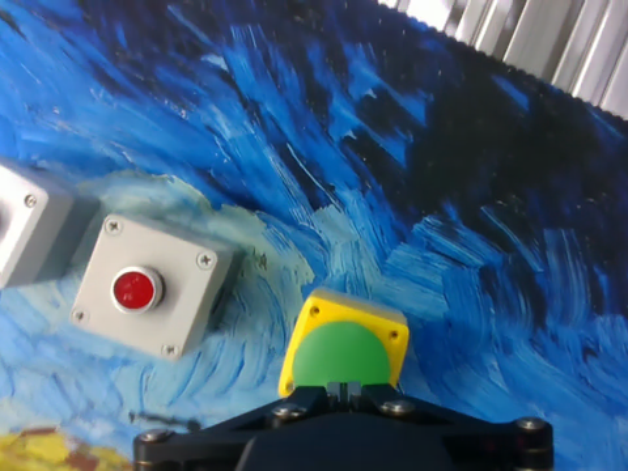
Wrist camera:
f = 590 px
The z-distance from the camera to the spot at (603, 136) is 42.3 cm.
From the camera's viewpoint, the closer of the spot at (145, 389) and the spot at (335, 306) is the spot at (335, 306).
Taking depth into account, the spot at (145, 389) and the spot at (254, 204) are 16.2 cm apart.
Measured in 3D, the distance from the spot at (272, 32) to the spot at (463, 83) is 14.7 cm.
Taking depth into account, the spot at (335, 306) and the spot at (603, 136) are 23.6 cm apart.
